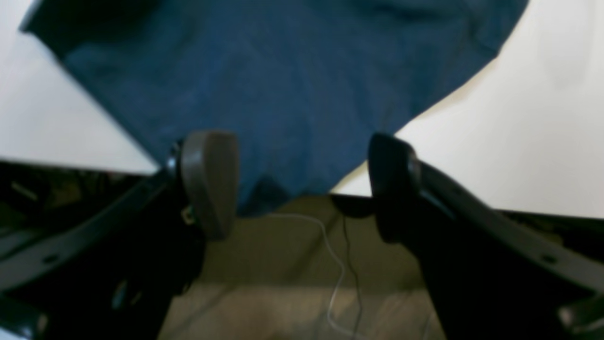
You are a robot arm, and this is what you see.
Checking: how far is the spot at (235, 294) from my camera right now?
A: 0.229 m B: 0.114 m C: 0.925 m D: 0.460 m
C
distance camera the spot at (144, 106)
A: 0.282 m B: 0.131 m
B
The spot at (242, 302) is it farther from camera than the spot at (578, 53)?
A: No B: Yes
B
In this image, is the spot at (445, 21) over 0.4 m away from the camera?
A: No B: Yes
A
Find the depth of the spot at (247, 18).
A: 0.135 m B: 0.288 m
A
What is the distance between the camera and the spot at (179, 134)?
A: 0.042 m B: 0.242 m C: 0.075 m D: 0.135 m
D
